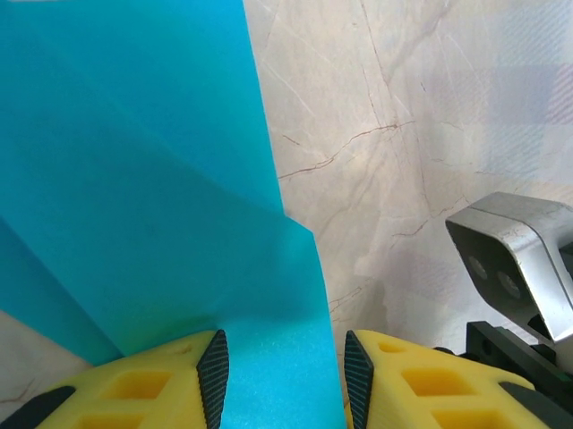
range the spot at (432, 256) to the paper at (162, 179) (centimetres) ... 15
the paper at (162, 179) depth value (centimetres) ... 7
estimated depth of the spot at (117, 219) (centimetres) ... 7
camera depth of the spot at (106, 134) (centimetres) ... 7
